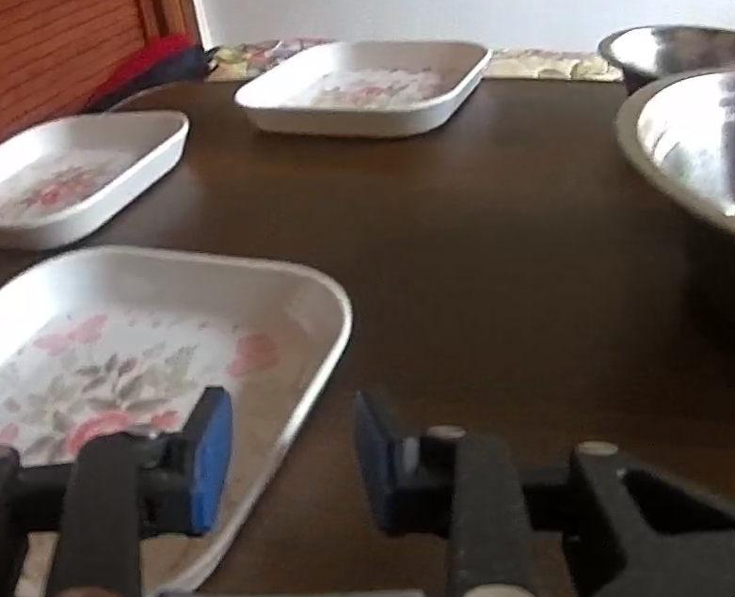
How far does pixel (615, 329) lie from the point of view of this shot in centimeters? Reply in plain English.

Somewhere near 22.5 cm.

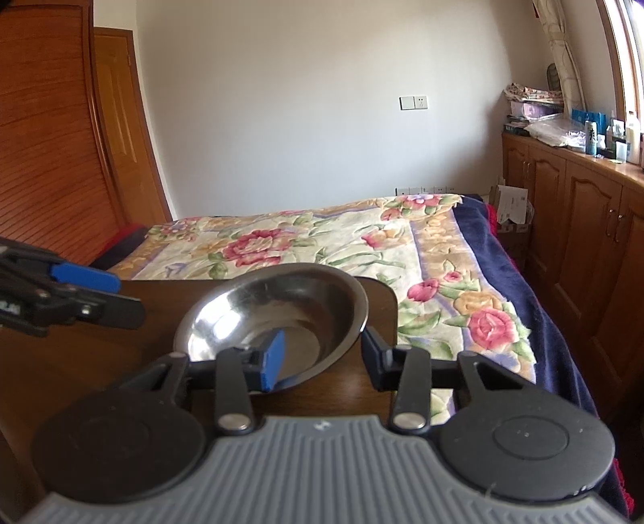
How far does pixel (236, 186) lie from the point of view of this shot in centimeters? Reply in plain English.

Somewhere near 208.0 cm.

